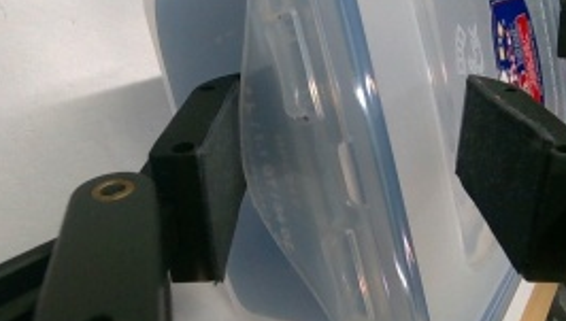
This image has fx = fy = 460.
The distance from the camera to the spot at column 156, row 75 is 7 inches.
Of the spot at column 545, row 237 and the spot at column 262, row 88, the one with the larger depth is the spot at column 262, row 88.
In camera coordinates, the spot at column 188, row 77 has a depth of 5 inches.
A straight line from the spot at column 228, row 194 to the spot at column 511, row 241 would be 2 inches long.
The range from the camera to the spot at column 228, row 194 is 4 inches.
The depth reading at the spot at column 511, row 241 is 3 inches.
